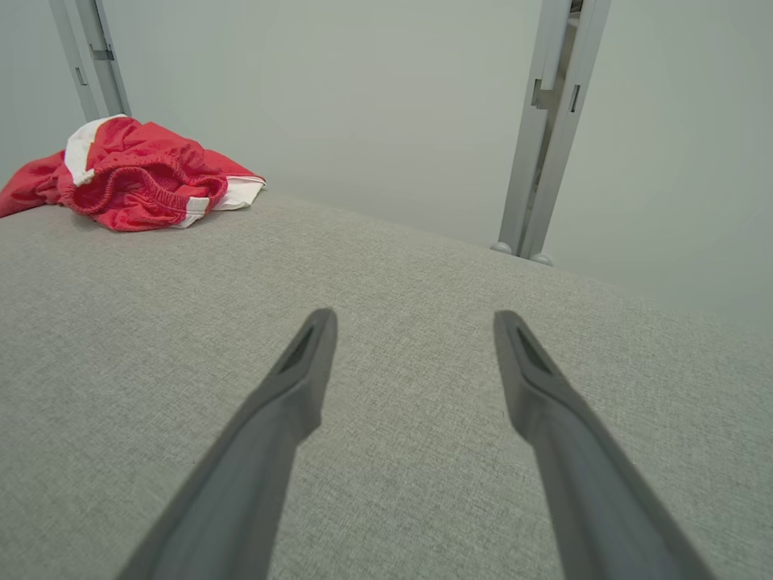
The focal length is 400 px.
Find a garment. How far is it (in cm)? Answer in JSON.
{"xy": [134, 176], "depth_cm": 40.4}
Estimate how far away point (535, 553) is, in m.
0.166
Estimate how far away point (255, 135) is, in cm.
84.1
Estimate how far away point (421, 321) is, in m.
0.287
